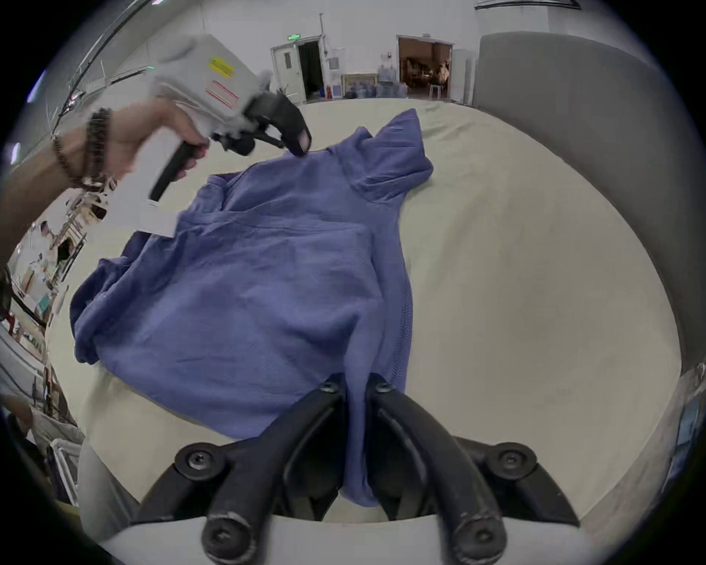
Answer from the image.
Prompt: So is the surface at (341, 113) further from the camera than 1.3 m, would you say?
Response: no

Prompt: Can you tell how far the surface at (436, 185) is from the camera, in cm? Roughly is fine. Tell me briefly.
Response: The camera sees the surface at (436, 185) at a depth of 24 cm.

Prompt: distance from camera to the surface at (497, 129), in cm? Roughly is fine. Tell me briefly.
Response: Looking through the camera, the surface at (497, 129) is about 48 cm away.

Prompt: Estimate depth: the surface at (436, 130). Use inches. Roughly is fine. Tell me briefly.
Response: The surface at (436, 130) has a depth from the camera of 16 in.

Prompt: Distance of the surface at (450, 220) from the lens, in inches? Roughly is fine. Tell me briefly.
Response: Seen from the camera, the surface at (450, 220) lies at a depth of 8 in.

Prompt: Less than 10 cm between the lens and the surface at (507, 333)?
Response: no

